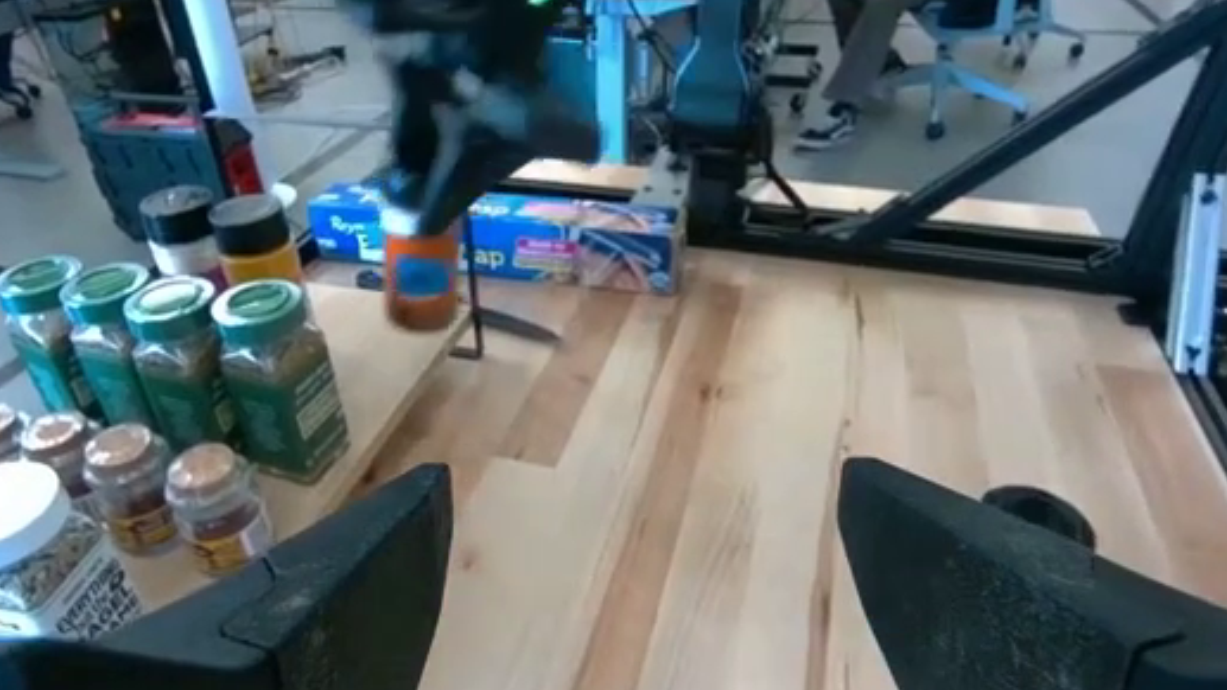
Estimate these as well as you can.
how wide the green-lidded jar at (274,361) is, in meters? A rough figure will do. Use a full sentence.
In reality, the green-lidded jar at (274,361) is 0.05 m wide.
How long do you think the green-lidded jar at (274,361) is, in meters? A rough figure will do. Use a full sentence.
The physical length of the green-lidded jar at (274,361) comes to roughly 0.11 m.
For this image, determine the depth of the green jar at (169,326). Answer in meters. A rough figure will do. Use a full sentence.
In this image, the depth of the green jar at (169,326) is roughly 0.38 m.
